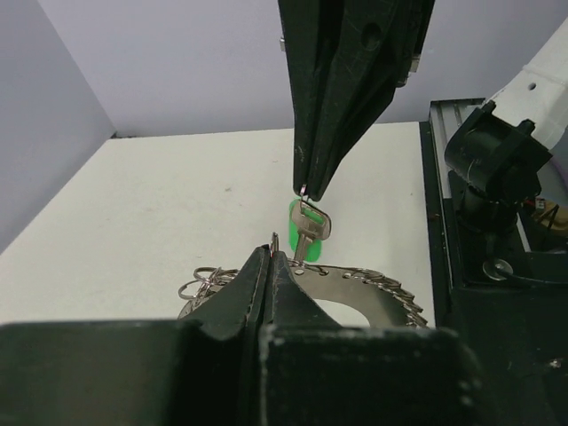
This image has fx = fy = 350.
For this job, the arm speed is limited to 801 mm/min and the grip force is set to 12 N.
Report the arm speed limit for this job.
801 mm/min

Is the camera more than 50 cm away from the spot at pixel (x=225, y=177)? Return JSON.
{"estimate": true}

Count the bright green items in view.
There is one bright green item.

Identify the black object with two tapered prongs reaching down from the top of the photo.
It is a robot gripper.

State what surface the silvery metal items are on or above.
They are on or above a white tabletop.

